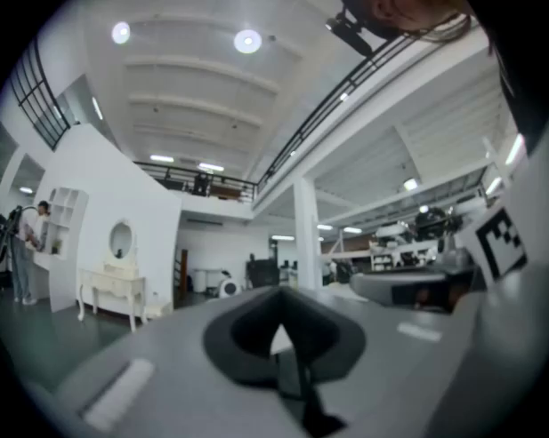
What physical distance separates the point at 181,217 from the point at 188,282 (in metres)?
2.146

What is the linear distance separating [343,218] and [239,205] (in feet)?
10.581

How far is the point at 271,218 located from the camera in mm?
4347

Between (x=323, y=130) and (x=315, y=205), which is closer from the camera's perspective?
(x=323, y=130)

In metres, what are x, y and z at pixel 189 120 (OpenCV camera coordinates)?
(-3.406, -3.920, 4.105)

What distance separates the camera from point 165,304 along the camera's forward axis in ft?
4.522

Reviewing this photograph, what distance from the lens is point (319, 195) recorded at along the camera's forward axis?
278.9 centimetres

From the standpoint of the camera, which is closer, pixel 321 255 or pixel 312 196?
pixel 321 255

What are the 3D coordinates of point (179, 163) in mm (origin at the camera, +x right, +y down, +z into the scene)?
(-4839, -2805, 5740)

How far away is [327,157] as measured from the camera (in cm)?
156.9

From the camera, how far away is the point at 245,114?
172.02 inches

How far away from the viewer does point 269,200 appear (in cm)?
302.5

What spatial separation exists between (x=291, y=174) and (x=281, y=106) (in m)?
2.822

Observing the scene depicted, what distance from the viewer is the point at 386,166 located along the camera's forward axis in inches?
74.40

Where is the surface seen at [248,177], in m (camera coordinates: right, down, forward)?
(-1.184, -1.917, 5.931)

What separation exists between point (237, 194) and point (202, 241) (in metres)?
2.005

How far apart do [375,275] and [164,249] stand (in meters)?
2.433

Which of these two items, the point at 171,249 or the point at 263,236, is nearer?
the point at 171,249

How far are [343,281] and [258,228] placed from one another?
162.30 inches

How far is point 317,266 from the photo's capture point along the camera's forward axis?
5.298 ft

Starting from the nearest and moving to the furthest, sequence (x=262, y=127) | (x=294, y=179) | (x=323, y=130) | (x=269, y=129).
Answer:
(x=323, y=130) < (x=294, y=179) < (x=269, y=129) < (x=262, y=127)

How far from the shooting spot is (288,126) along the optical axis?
4.526m

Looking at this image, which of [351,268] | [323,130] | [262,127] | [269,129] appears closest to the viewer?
[323,130]
